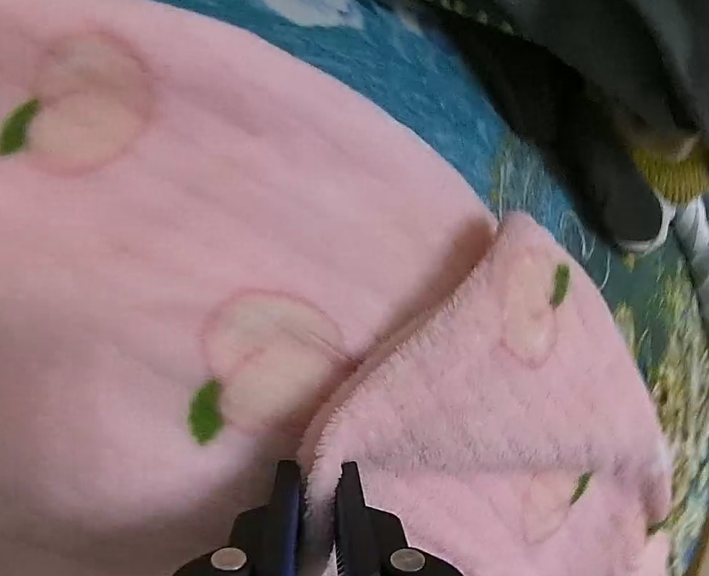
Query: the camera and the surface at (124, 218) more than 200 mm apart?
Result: No
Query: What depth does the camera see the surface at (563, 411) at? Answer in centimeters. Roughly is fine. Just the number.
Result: 17
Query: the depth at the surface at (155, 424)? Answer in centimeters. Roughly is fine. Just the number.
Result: 10
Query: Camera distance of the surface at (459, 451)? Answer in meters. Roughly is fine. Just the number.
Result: 0.15
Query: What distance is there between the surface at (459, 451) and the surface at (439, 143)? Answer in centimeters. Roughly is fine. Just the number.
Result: 15
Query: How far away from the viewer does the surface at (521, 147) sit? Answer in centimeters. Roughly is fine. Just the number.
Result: 27
